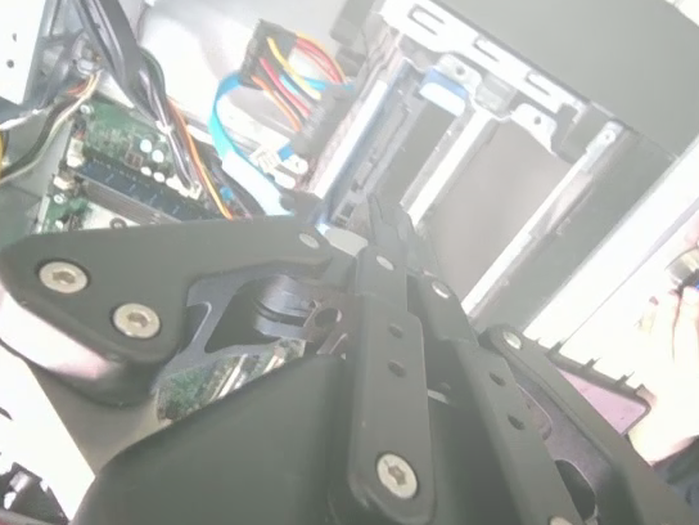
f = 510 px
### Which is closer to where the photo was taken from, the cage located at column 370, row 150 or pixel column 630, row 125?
pixel column 630, row 125

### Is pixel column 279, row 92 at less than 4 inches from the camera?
no

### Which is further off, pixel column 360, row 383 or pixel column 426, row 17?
pixel column 426, row 17

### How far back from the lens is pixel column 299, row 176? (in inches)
11.8 inches

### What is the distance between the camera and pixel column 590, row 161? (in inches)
7.5 inches

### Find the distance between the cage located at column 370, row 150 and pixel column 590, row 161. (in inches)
3.3 inches

